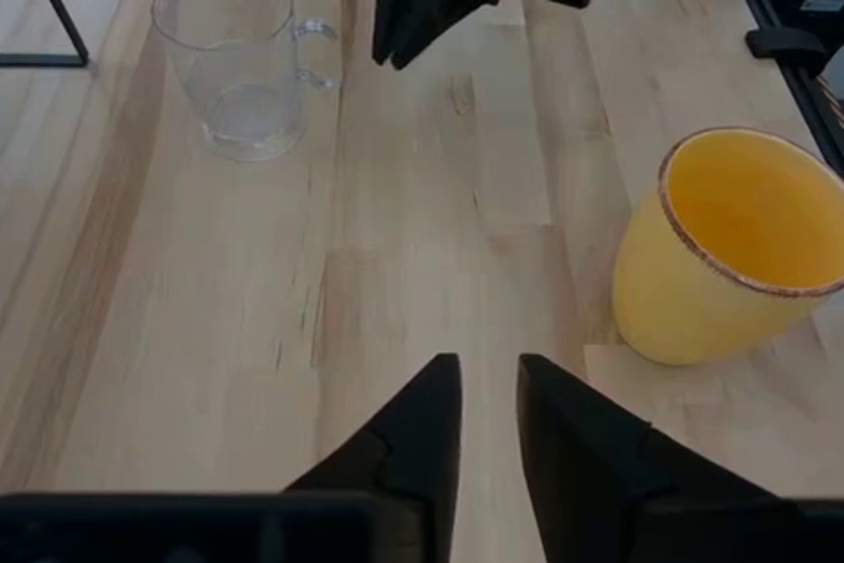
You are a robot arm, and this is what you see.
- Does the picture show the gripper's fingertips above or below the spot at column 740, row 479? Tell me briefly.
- In the picture, the gripper's fingertips are above the spot at column 740, row 479.
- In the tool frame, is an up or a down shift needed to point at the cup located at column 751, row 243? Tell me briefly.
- The gripper should go down.
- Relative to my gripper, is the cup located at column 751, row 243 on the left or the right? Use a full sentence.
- The cup located at column 751, row 243 lies to the gripper's right.
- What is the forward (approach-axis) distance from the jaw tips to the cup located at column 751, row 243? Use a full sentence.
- Moving straight along its axis, the tool tip reaches the level of the cup located at column 751, row 243 after 18.4 centimetres.
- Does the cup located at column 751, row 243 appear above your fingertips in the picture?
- Yes.
